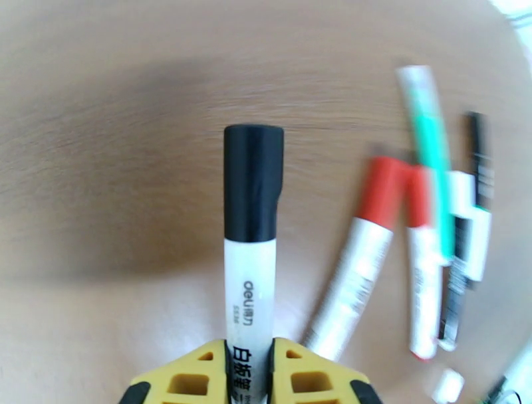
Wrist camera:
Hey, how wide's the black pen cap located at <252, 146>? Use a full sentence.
Edge to edge, the black pen cap located at <252, 146> spans 1.4 centimetres.
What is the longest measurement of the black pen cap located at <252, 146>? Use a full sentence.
The length of the black pen cap located at <252, 146> is about 2.9 centimetres.
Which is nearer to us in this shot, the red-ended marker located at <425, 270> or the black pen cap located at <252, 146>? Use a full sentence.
In the comparison between the red-ended marker located at <425, 270> and the black pen cap located at <252, 146>, the closer to the camera is the black pen cap.
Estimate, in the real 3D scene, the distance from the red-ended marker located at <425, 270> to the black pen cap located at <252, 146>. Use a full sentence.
The distance from the red-ended marker located at <425, 270> to the black pen cap located at <252, 146> is 14.6 centimetres.
